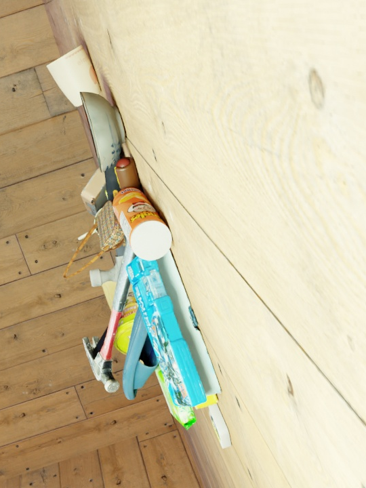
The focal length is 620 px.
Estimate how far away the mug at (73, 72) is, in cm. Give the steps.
Edges: (55, 59), (82, 105)
True size ≈ 11.1 cm
Size in the image = √((82 - 55)² + (105 - 59)²) = 53 px
Distance = focal length × true size / size in the image = 620 × 11.1 / 53 = 129.8 cm
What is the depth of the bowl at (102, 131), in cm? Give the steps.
Edges: (83, 91), (105, 171)
True size ≈ 14.5 cm
Size in the image = √((105 - 83)² + (171 - 91)²) = 83 px
Distance = focal length × true size / size in the image = 620 × 14.5 / 83 = 108.3 cm
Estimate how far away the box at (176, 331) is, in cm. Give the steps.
Edges: (137, 256), (190, 406)
True size ≈ 25.4 cm
Size in the image = √((190 - 137)² + (406 - 256)²) = 159 px
Distance = focal length × true size / size in the image = 620 × 25.4 / 159 = 99.0 cm
